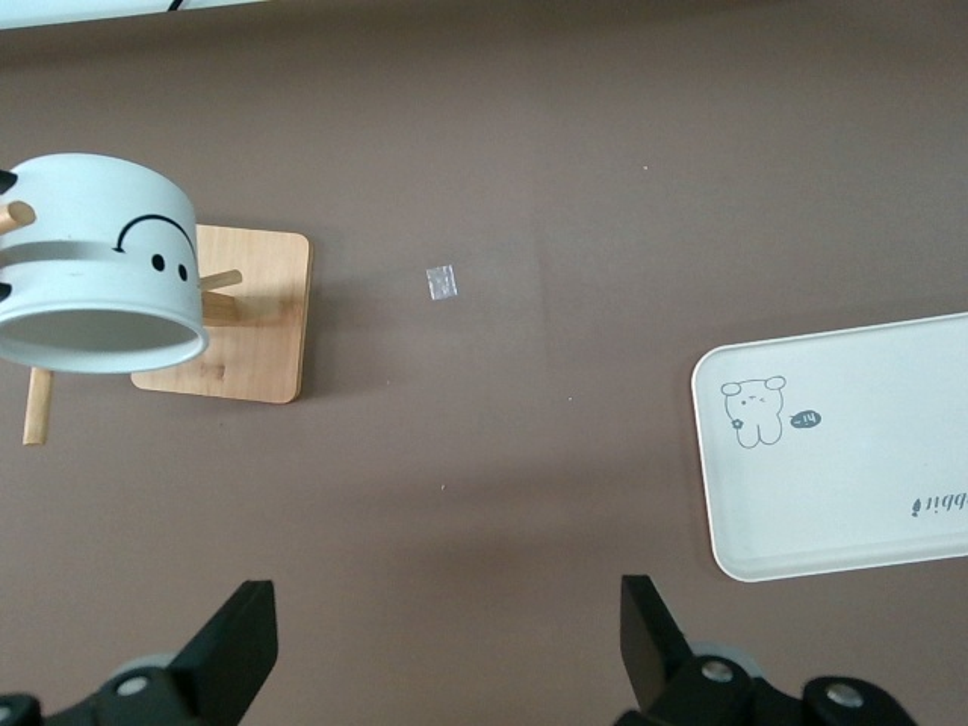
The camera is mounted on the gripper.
Going 5.9 inches along the direction the fingers point: short of the cup at [99, 288] still? Yes or no? No
Where is the cup at [99, 288] vertically relative to where my hand is pointing, in the wrist camera image, in inches? 3.5 inches up
Quick one: lateral offset from the jaws to the cup at [99, 288], in inches? 6.5 inches left
